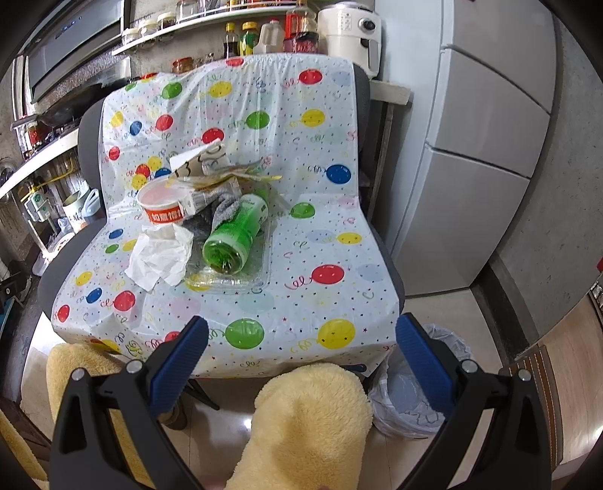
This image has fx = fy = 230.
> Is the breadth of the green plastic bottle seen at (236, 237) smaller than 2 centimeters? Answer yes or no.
No
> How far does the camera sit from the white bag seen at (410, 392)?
The camera is 44.5 centimeters from the white bag seen at (410, 392).
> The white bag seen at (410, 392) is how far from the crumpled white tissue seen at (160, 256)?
It comes to 60.8 centimeters.
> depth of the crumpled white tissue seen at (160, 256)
Estimated at 33.8 centimeters.
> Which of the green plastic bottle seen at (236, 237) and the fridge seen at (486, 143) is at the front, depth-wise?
Going with the green plastic bottle.
